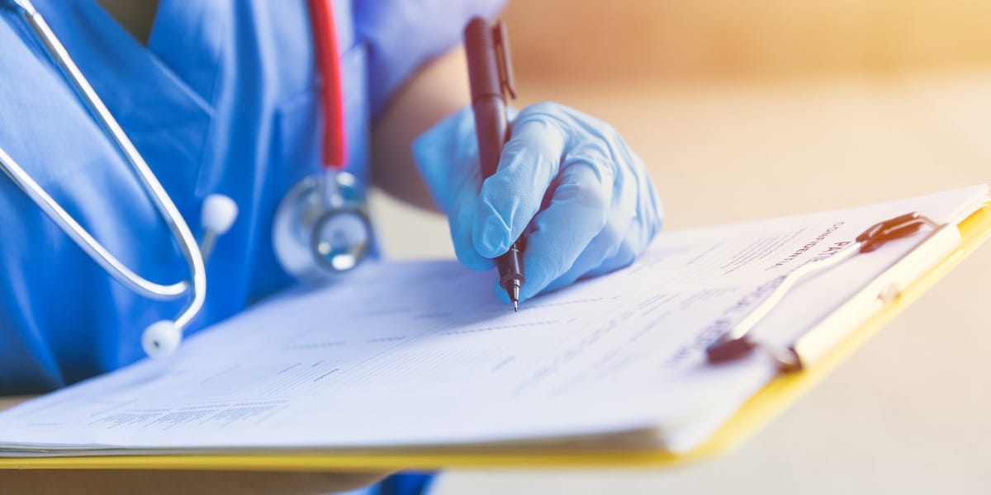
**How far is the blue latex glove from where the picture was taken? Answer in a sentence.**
The camera is 0.421 meters from the blue latex glove.

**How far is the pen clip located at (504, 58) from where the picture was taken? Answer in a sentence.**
The camera is 0.476 meters from the pen clip located at (504, 58).

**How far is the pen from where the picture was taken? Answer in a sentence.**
The camera is 0.448 meters from the pen.

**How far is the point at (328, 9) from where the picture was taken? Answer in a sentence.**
The camera is 0.509 meters from the point at (328, 9).

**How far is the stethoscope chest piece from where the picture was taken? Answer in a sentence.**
The camera is 0.524 meters from the stethoscope chest piece.

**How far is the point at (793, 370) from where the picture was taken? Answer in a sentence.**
The camera is 0.296 meters from the point at (793, 370).

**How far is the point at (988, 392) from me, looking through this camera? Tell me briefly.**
Estimated at 0.658 meters.

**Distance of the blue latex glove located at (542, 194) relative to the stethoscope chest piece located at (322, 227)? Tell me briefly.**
roughly 0.153 meters

